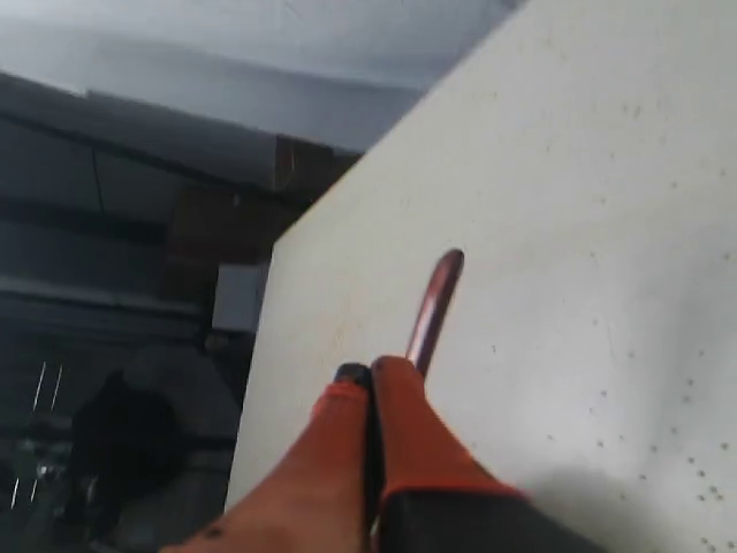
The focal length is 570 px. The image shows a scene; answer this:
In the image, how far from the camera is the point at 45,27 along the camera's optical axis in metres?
0.673

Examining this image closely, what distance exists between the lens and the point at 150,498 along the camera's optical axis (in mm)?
1856

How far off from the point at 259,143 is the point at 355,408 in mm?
1135

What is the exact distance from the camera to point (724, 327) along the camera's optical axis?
0.570 feet

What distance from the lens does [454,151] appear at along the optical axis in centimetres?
38.8

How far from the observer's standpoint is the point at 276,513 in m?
0.067

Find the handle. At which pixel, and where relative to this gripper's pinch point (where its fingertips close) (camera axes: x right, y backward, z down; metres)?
[438,294], offset (0.025, -0.092, -0.018)

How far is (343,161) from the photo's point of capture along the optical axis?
0.974m

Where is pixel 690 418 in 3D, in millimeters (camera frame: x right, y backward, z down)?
(100, -177, 51)

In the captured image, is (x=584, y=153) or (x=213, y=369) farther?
(x=213, y=369)

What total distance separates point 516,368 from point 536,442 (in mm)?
36

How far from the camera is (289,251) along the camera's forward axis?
836 millimetres

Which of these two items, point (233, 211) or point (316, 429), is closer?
point (316, 429)

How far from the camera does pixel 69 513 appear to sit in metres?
1.836

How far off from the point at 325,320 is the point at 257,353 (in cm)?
34.0

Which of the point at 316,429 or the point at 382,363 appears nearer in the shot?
the point at 316,429

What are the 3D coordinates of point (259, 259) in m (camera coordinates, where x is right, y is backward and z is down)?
(-0.339, -1.786, 0.022)

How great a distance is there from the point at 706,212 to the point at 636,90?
72 mm
